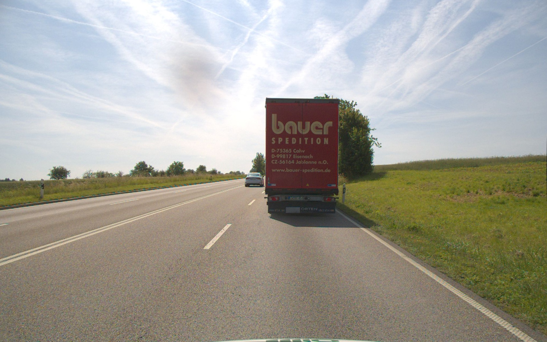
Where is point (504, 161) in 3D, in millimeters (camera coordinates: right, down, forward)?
(29554, -878, 60057)

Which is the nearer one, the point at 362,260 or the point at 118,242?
the point at 362,260

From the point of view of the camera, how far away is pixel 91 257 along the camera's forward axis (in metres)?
8.12

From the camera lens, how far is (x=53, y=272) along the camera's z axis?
692 centimetres

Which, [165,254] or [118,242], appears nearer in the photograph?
[165,254]

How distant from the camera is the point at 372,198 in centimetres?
2582

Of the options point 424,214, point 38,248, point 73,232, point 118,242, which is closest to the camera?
point 38,248

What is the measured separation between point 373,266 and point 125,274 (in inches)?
153

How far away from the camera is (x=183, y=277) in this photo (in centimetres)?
662

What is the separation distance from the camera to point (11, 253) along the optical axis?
8503 millimetres

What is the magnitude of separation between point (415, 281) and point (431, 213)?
466 inches

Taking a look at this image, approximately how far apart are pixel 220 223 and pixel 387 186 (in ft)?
72.6

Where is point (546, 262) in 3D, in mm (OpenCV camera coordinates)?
(4730, 1574, 8109)

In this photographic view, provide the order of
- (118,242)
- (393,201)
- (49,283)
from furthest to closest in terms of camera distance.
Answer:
(393,201) → (118,242) → (49,283)

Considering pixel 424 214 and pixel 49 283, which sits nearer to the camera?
pixel 49 283

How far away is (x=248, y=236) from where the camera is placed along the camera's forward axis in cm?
1083

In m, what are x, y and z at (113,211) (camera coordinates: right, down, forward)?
(-6.27, 1.58, 17.50)

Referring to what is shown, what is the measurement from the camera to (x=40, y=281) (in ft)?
20.7

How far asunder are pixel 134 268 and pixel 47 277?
1.22m

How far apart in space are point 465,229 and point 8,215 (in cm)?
1524

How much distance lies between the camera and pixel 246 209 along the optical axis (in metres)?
18.6

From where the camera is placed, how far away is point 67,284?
6.14 metres

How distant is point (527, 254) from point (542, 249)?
2.02 meters
